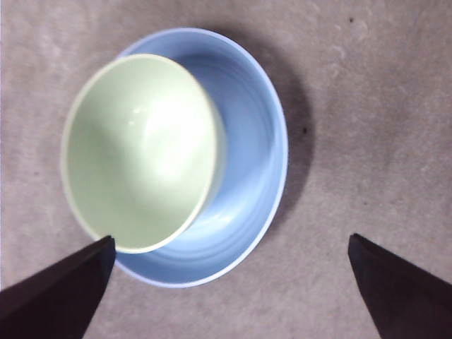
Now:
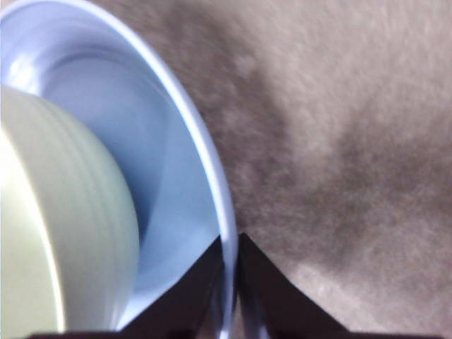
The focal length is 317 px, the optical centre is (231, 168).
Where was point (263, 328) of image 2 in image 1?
on the gripper
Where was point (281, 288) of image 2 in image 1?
on the gripper
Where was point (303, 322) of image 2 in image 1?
on the gripper
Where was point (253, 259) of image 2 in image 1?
on the gripper
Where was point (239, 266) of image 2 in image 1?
on the gripper
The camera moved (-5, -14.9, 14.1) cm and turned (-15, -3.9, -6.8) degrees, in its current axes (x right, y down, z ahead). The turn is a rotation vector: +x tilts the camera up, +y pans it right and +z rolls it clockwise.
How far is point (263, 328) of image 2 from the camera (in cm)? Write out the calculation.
Same point in image 1: it moves with the camera, so can't triangulate
Depth by eye ≈ 7.5 cm
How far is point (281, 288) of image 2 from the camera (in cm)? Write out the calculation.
Same point in image 1: it moves with the camera, so can't triangulate
Depth by eye ≈ 8.2 cm
